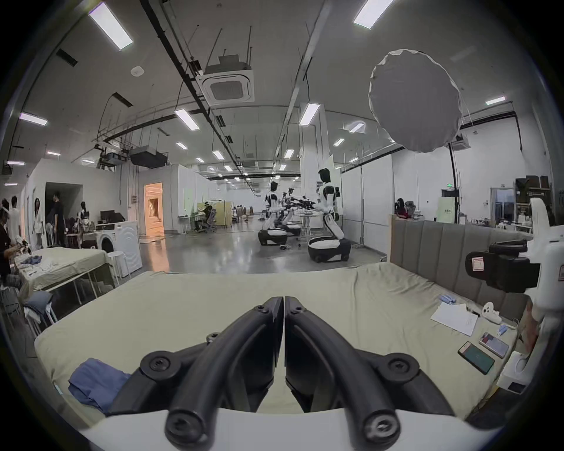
**Question:** Depth-wise, how much farther is the spot at (224, 246) than the spot at (172, 334)?
A: 3.86 metres
B: 5.79 metres
**Answer:** A

**Question:** Which is closer to the camera if you compare the spot at (164, 248) and the spot at (155, 209)?
A: the spot at (164, 248)
B: the spot at (155, 209)
**Answer:** A

**Question:** Where along the depth axis is the spot at (272, 134), counting from the camera?
A: 15.94 metres
B: 8.04 metres
**Answer:** B

